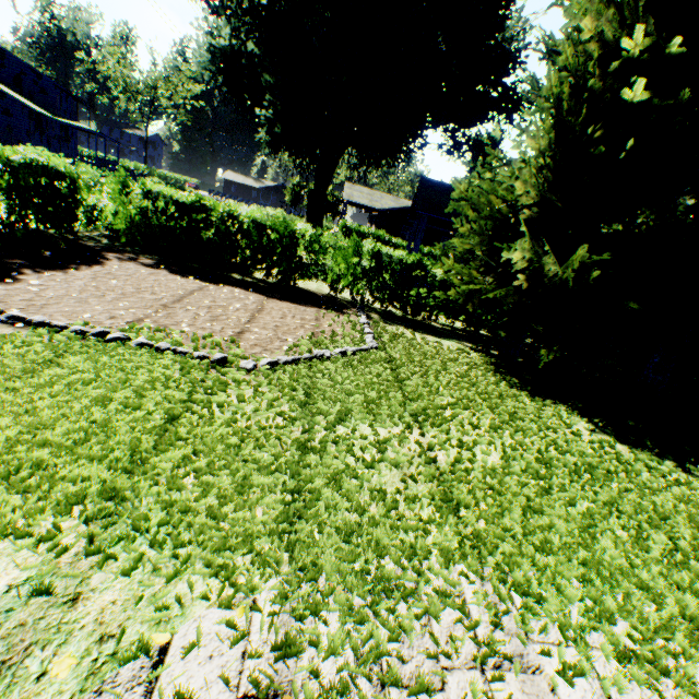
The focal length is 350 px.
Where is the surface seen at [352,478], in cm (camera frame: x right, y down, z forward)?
(3, 121, 326)

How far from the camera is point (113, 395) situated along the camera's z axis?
3.35 m

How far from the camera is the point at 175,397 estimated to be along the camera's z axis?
3646mm

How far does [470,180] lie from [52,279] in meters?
8.91

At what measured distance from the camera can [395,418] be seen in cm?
446

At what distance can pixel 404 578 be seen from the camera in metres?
2.41

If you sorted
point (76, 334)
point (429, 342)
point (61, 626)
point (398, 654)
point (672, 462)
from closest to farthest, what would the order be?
point (61, 626), point (398, 654), point (76, 334), point (672, 462), point (429, 342)

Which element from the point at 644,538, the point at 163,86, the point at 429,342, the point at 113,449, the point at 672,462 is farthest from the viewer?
the point at 163,86

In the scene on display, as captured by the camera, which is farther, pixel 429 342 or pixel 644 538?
pixel 429 342

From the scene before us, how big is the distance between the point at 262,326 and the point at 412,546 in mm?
4825

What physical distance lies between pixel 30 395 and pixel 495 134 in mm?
59141

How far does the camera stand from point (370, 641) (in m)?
2.01

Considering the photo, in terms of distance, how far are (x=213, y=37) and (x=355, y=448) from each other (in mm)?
29695

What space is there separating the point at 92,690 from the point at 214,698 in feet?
1.73

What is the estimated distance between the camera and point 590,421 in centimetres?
633

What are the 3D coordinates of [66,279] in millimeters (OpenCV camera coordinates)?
(-5027, -1250, 6199)

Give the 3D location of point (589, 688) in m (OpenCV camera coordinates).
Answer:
(1.43, 2.02, 2.08)

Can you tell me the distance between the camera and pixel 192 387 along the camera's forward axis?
12.9 ft

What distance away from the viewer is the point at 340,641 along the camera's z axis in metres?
1.90

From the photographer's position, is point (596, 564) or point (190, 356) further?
point (190, 356)

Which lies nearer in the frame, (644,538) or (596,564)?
(596,564)

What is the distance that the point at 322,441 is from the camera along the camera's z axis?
3619 millimetres

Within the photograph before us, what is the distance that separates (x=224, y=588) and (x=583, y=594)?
2.60m
